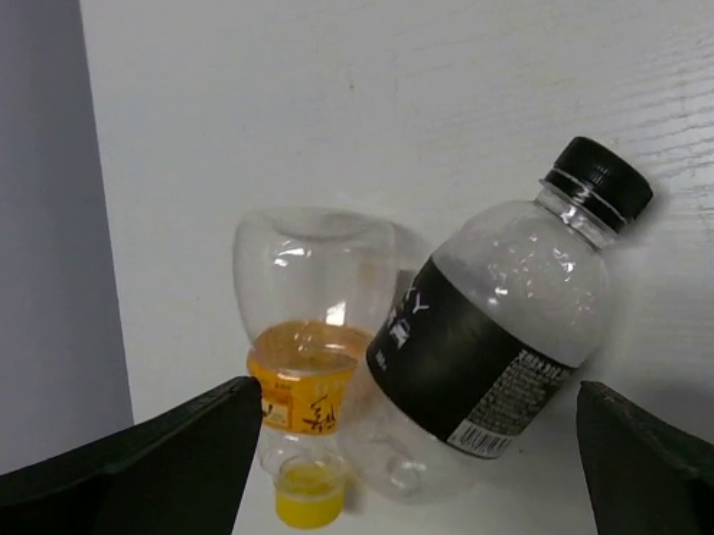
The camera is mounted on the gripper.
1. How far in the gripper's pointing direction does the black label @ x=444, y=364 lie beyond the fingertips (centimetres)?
2.0 centimetres
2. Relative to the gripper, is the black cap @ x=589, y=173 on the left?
no
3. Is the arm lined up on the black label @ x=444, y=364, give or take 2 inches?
yes
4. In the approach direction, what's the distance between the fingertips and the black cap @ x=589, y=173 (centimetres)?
6.4 centimetres
